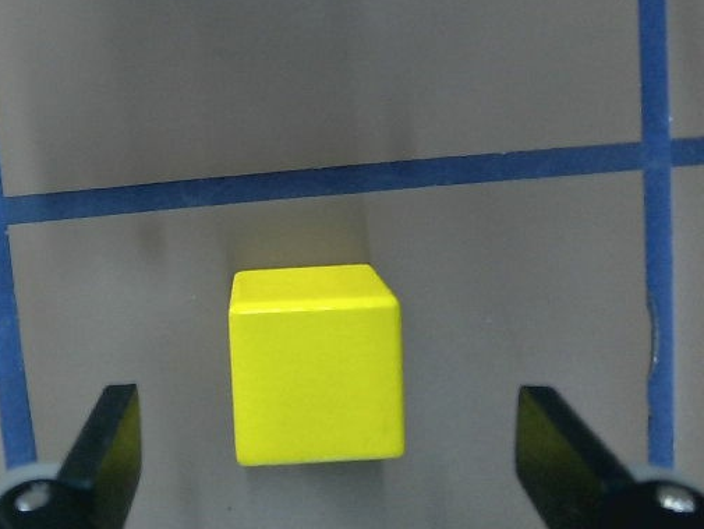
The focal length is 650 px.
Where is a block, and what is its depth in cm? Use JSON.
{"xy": [315, 330], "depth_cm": 18.5}
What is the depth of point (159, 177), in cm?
22.7
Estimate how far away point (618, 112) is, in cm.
22.8
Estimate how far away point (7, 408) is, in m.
0.234
